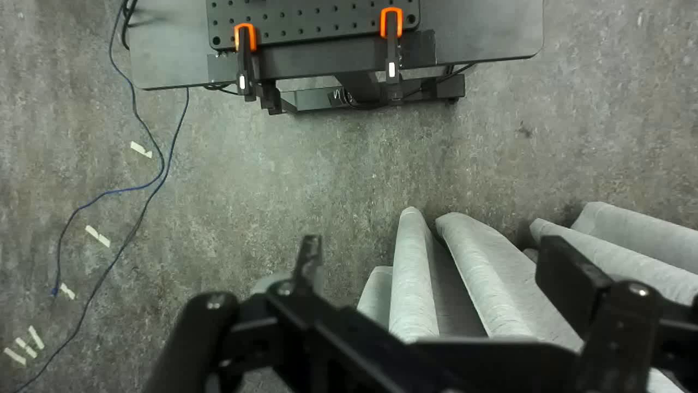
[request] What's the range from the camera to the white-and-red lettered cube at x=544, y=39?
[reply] This photo doesn't show any white-and-red lettered cube.
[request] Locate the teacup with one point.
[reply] The camera can't see the teacup from here.
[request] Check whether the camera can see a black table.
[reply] Yes
